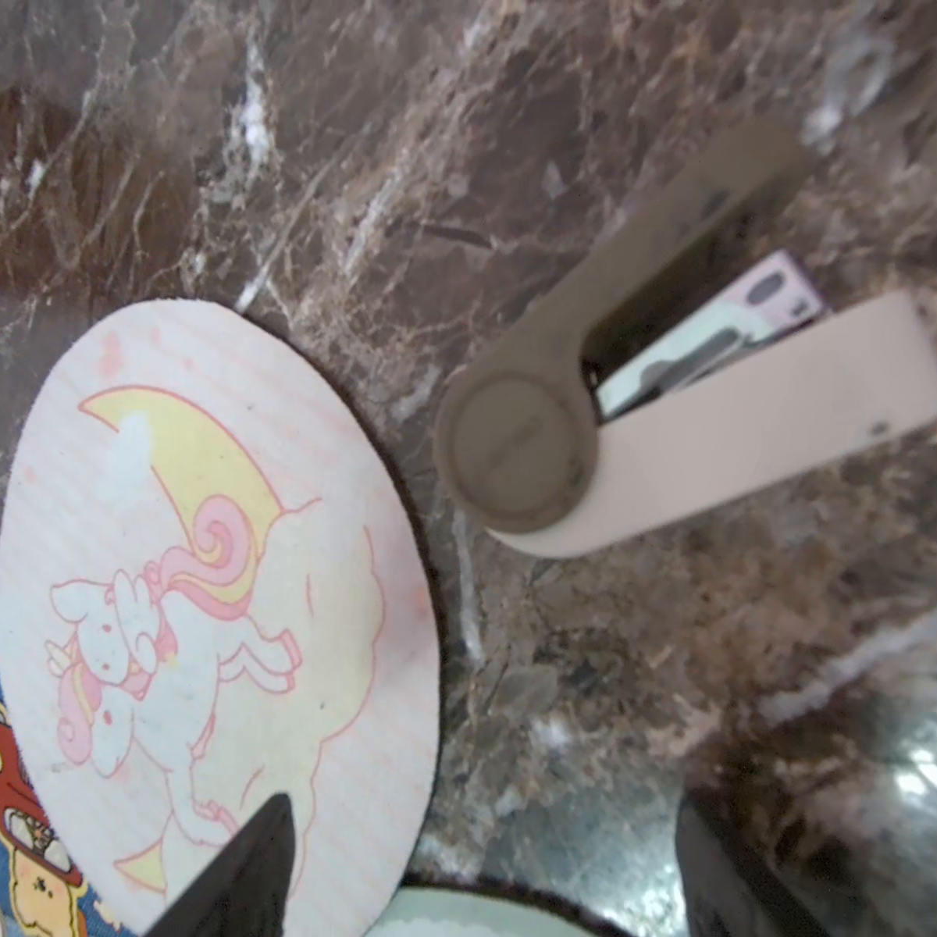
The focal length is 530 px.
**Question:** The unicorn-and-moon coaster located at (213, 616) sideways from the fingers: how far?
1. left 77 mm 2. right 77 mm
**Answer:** 1.

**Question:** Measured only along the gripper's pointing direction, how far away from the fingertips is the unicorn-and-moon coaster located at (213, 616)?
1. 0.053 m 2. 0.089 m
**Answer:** 1.

